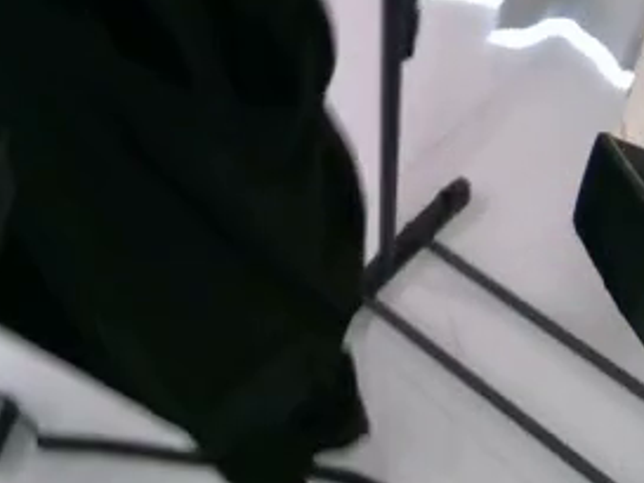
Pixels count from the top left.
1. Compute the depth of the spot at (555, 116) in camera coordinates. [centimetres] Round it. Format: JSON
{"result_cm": 133}
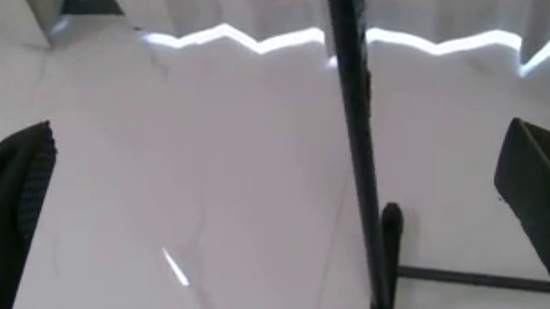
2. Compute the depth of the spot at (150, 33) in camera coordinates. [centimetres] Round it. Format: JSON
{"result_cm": 147}
